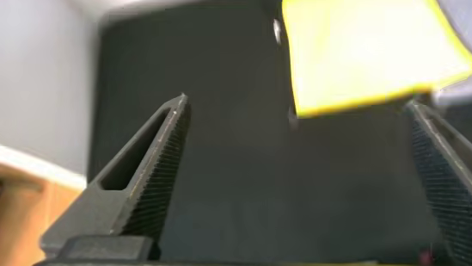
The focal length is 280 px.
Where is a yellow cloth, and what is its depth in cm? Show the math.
Position in the image: (376, 49)
Edges: (290, 53), (448, 23)
Apparent size = √((448 − 290)² + (53 − 23)²) = 161 px
True size ≈ 30.2 cm
Depth = focal length × true size ÷ apparent size = 280 × 30.2 ÷ 161 = 52.5 cm
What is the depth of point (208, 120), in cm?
48.6
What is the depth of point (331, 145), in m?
0.438
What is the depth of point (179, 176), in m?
0.443
